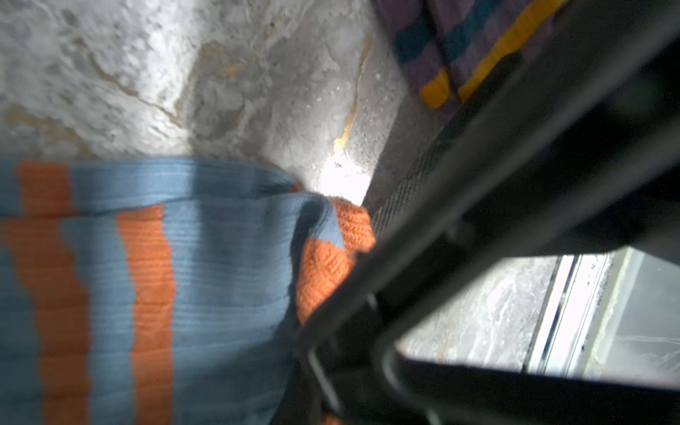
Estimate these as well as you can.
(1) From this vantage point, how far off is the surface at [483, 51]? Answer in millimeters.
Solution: 92 millimeters, roughly.
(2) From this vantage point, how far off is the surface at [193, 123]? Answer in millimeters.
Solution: 74 millimeters, roughly.
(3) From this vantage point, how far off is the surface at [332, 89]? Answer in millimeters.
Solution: 86 millimeters, roughly.
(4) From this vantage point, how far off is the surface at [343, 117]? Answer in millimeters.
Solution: 89 millimeters, roughly.
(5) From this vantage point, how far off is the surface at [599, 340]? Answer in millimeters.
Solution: 177 millimeters, roughly.
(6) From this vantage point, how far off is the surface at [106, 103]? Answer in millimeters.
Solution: 67 millimeters, roughly.
